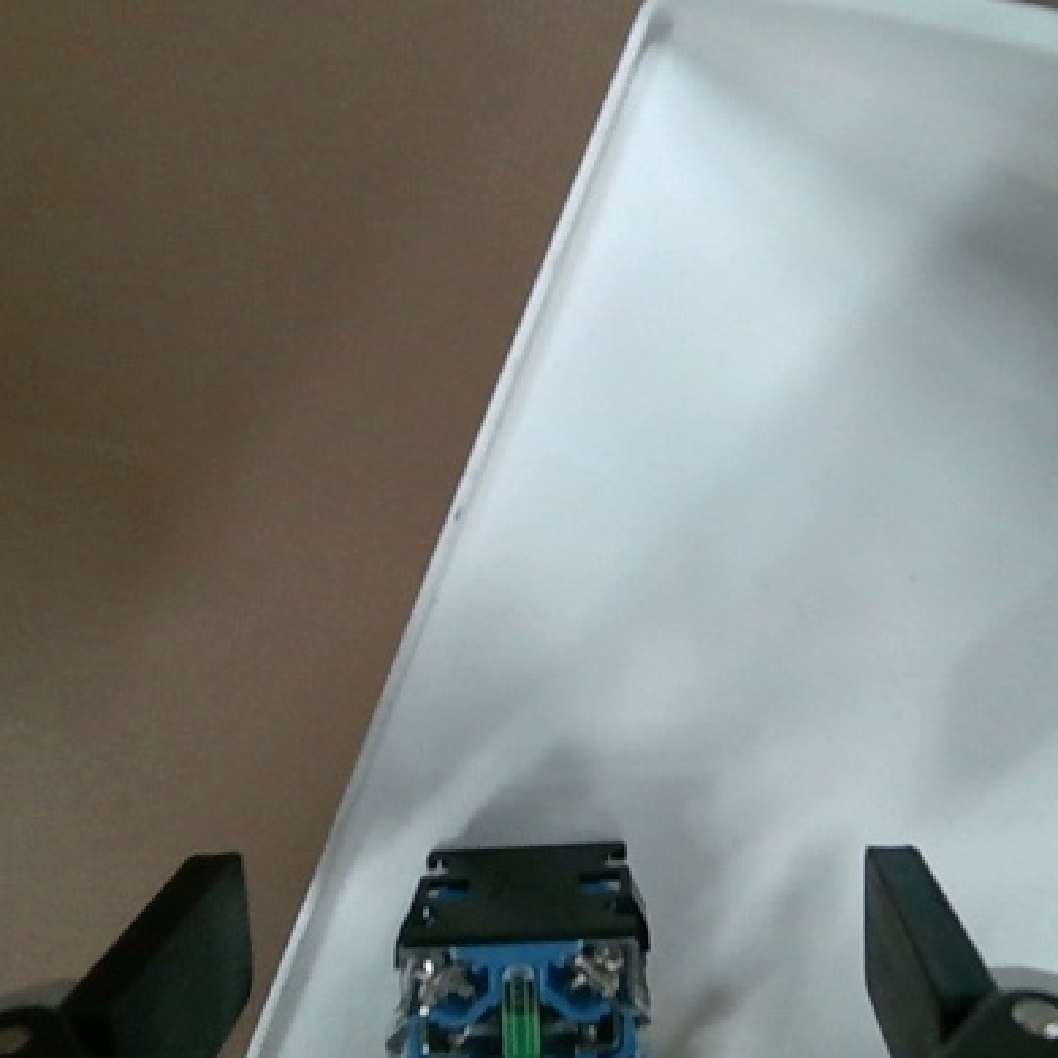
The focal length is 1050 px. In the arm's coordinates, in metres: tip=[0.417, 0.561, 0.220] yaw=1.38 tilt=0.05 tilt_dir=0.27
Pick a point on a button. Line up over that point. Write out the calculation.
Button: pixel (524, 969)
Going straight down, the gripper lands at: (555, 865)
Offset right in the image: about -0.004 m
Offset up in the image: about -0.009 m
Image right, in the arm's axes = (cos(yaw), sin(yaw)) = (cos(1.38), sin(1.38)) = (0.190, 0.982)
Image up, in the arm's axes = (-sin(yaw), cos(yaw)) = (-0.982, 0.190)
Move = offset right * image right + offset up * image up = -0.004 * (0.190, 0.982) + (-0.009) * (-0.982, 0.190) = (0.008, -0.006) m
New position = tip + move = (0.417, 0.561) + (0.008, -0.006) = (0.425, 0.555) m
Distance to move = sqrt(0.008^2 + (-0.006)^2) = 0.010 m
Already lined up (within 0.02 m)? 0.010 < 0.02, so yes
